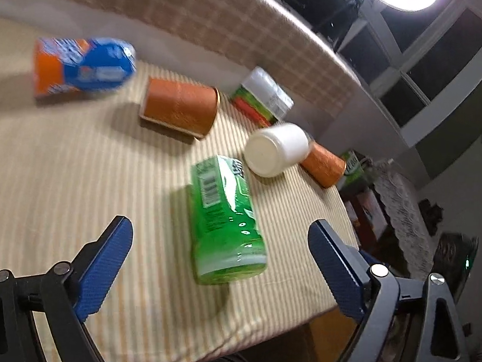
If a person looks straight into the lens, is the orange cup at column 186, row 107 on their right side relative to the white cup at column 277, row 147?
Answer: yes
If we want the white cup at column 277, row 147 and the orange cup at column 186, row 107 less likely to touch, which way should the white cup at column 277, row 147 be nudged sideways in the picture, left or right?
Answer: right
